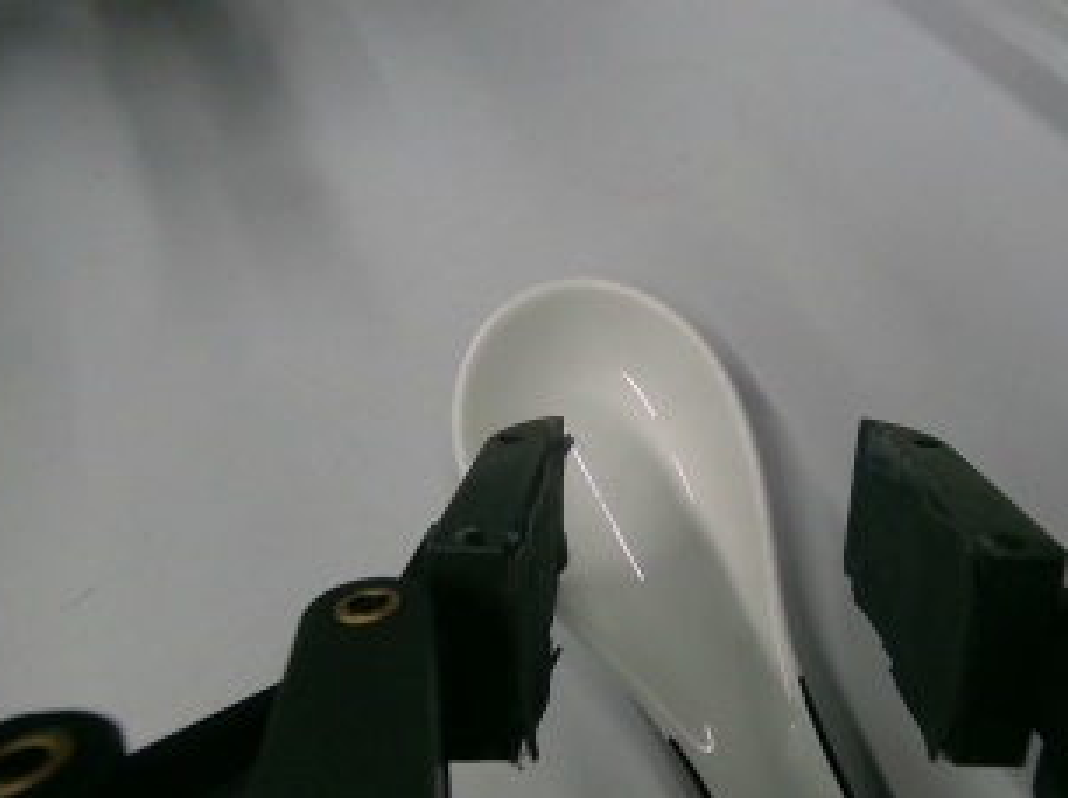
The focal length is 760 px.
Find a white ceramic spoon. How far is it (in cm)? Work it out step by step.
Position in the image: (586, 355)
Edge pixels: (514, 303), (839, 785)
Apparent size = sqrt((839 - 514)**2 + (785 - 303)**2) = 581 px
True size ~ 8.9 cm
Distance = focal length * true size / apparent size = 760 * 8.9 / 581 = 11.6 cm
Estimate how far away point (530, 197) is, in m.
0.16
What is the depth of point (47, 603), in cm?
14.2
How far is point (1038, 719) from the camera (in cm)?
6.9
